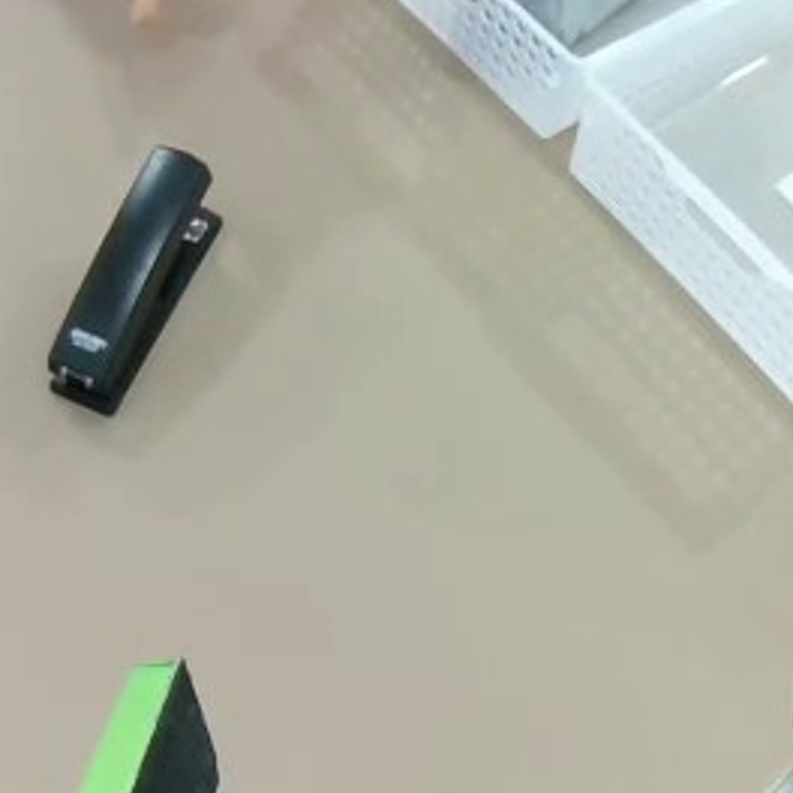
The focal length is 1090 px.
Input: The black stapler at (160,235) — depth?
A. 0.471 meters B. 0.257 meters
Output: A
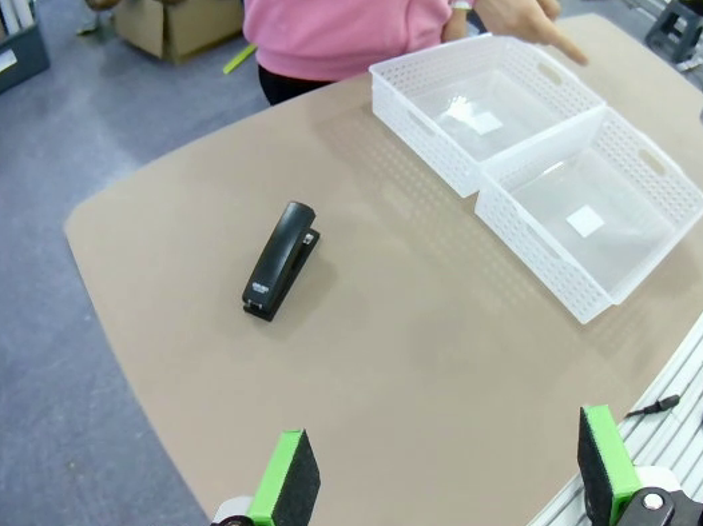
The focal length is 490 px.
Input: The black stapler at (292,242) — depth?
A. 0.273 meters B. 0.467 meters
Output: B
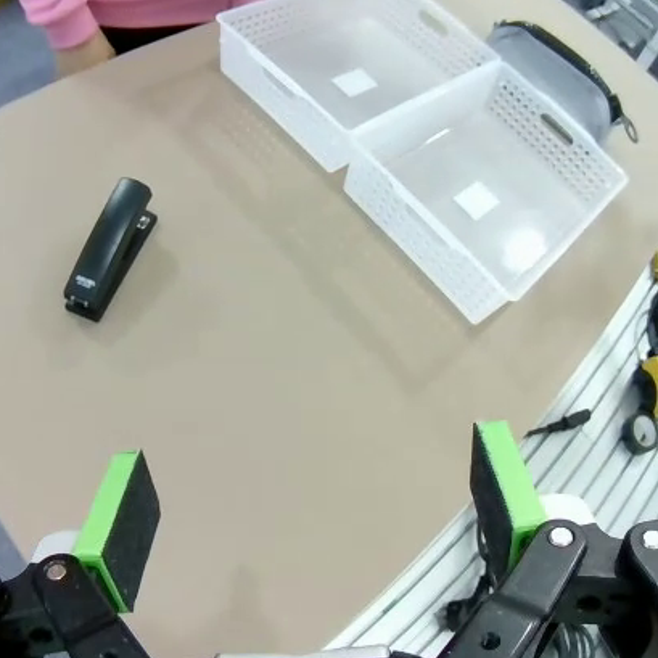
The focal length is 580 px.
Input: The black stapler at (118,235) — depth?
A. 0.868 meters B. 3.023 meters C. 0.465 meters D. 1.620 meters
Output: C
